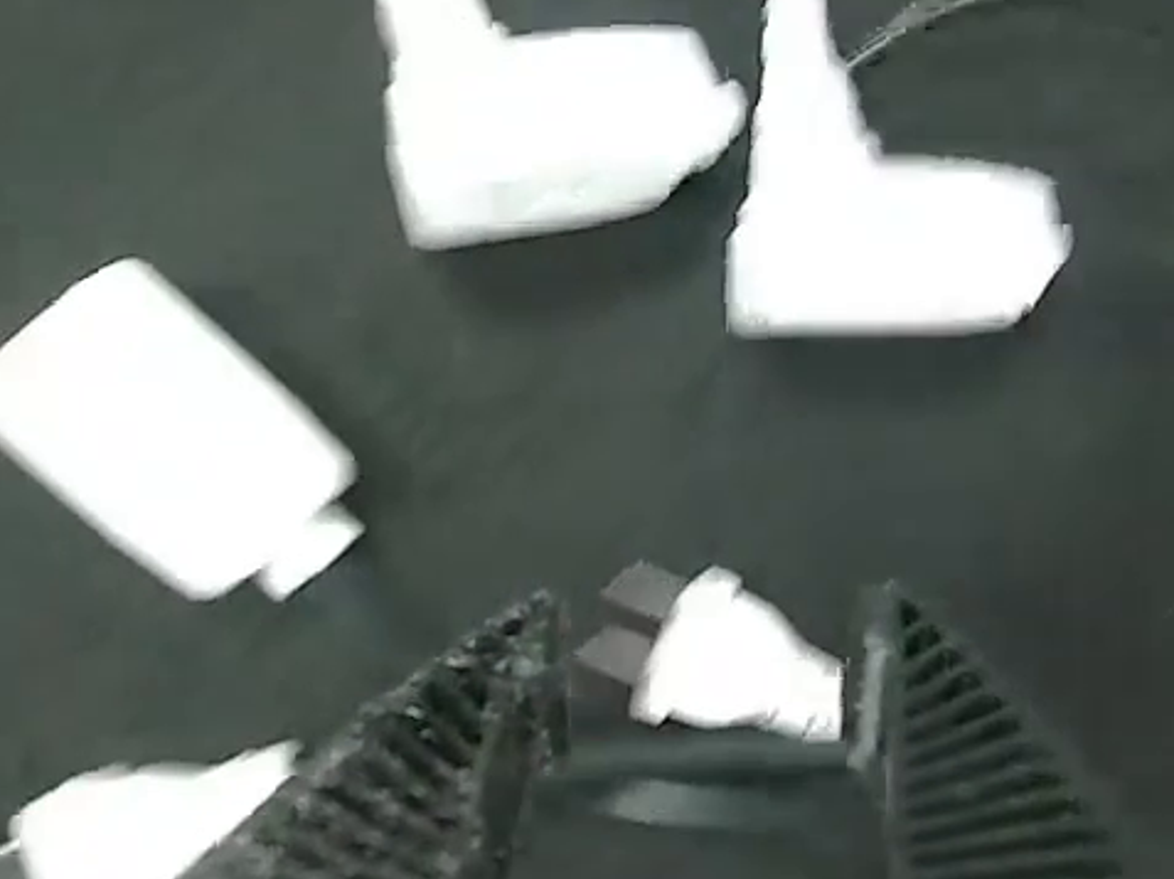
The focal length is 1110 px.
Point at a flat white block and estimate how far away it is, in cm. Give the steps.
Pixel: (158, 427)
Opposite edges: (32, 320), (319, 571)
Apparent span = √((319 - 32)² + (571 - 320)²) = 381 px
Actual span ≈ 5.9 cm
Depth = focal length · actual span / apparent span = 1110 · 5.9 / 381 = 17.2 cm
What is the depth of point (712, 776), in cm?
20.6
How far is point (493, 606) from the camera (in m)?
0.201
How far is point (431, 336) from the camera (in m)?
0.202
